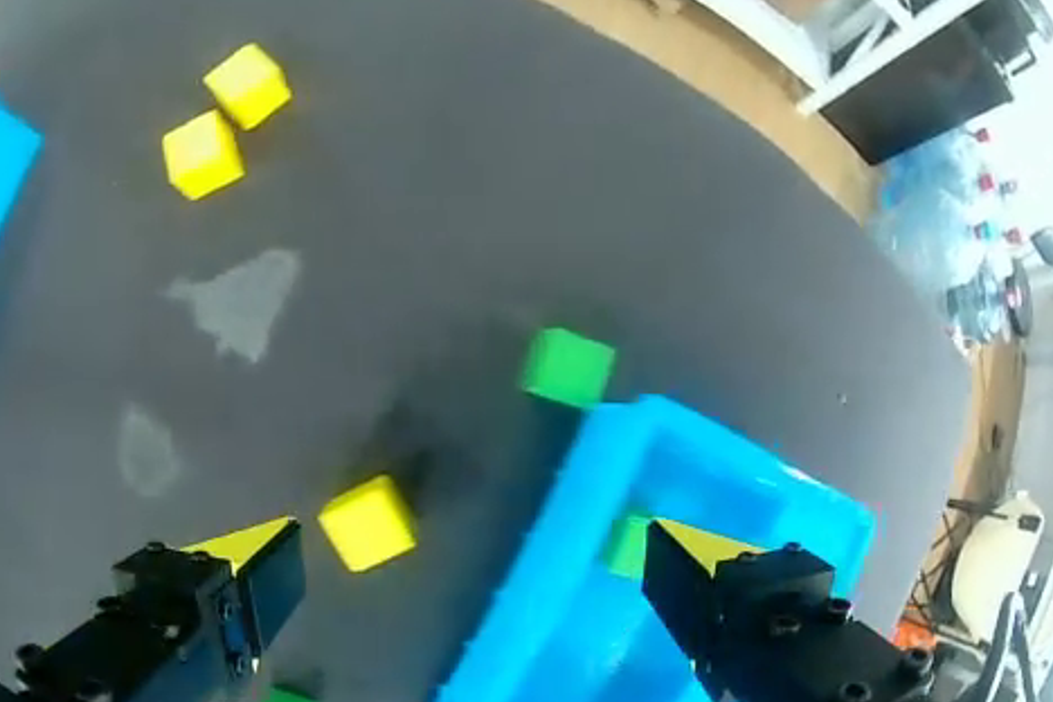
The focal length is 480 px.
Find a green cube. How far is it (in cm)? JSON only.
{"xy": [570, 365], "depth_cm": 20.3}
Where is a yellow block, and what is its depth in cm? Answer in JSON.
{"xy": [203, 160], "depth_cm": 18.7}
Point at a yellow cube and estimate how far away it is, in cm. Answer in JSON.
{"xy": [248, 84], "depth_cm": 19.0}
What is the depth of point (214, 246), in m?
0.213
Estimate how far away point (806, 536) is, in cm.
21.8
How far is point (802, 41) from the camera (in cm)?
94.2
